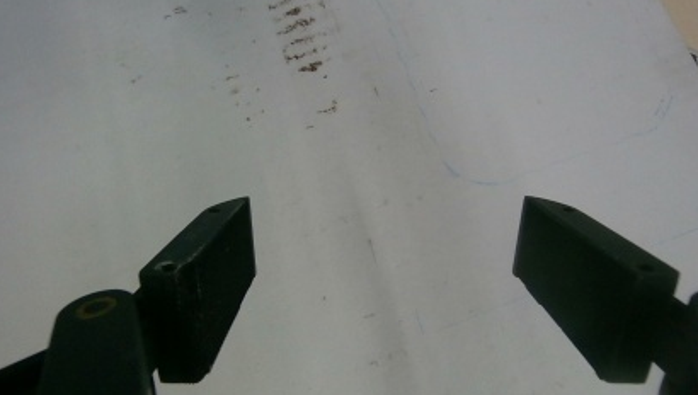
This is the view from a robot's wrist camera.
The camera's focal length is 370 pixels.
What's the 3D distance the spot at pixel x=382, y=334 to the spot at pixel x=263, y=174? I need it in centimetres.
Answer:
It's about 12.4 cm.
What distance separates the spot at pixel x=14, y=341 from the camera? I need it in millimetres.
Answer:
It's roughly 217 mm from the lens.
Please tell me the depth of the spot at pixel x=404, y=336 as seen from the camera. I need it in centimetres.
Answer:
Depth: 22.3 cm.
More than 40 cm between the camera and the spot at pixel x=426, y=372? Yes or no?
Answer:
no
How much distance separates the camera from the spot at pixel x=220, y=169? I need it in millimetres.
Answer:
Roughly 239 mm from the viewpoint.
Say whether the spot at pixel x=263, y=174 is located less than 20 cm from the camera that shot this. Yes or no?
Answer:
no
